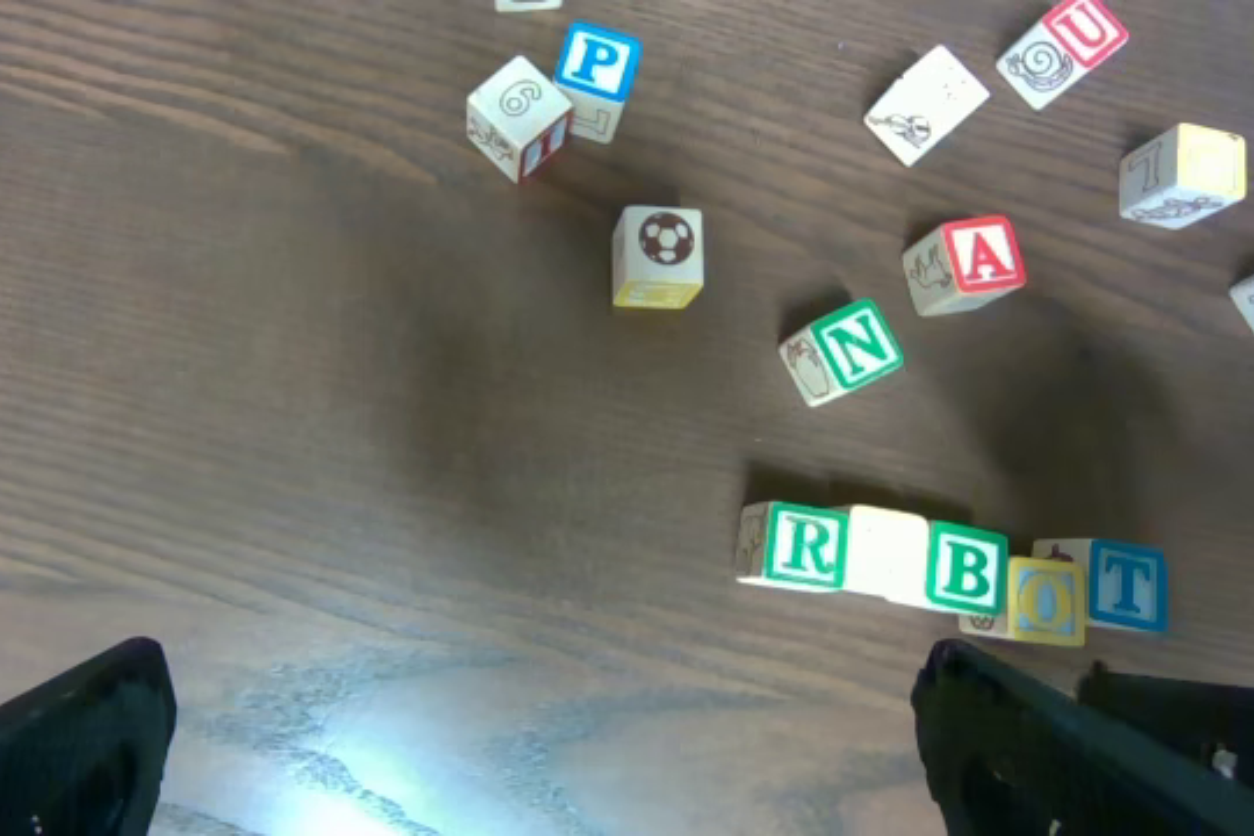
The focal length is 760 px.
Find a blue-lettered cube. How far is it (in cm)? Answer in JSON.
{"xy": [602, 54], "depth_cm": 29.6}
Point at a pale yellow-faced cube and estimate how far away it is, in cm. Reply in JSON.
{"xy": [658, 233], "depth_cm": 28.3}
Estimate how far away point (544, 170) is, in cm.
31.7
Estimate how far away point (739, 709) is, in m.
0.284
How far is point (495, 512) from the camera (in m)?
0.289
